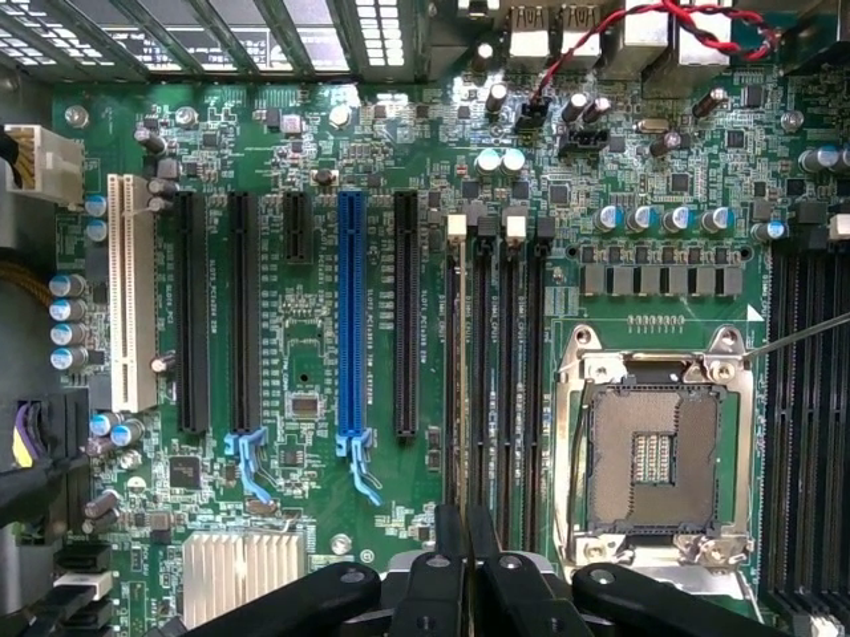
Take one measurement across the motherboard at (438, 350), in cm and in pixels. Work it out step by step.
Actual span ≈ 27.2 cm
Endpoints: (55, 362), (765, 340)
Span in the image = √((765 − 55)² + (362 − 340)²) = 710 px
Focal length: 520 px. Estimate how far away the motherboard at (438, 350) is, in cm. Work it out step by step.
Distance = focal length × actual span / span in the image = 520 × 27.2 / 710 = 19.9 cm
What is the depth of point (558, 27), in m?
0.183
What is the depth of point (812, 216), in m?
0.193
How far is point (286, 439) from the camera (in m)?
0.205
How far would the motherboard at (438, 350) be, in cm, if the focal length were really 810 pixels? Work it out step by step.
Distance = focal length × actual span / span in the image = 810 × 27.2 / 710 = 31.0 cm
